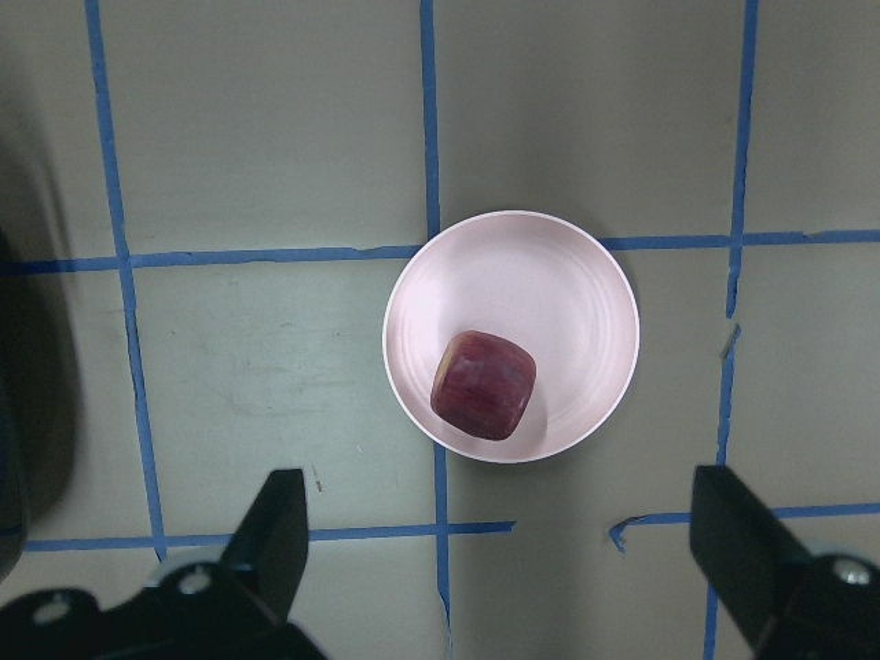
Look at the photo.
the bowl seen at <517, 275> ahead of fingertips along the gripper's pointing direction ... 35.6 cm
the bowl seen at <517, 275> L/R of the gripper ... right
